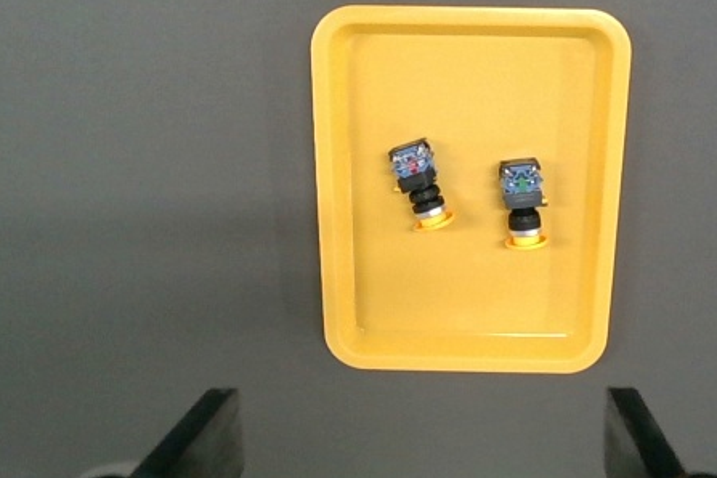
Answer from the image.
width of the yellow tray in scene	26.5 cm
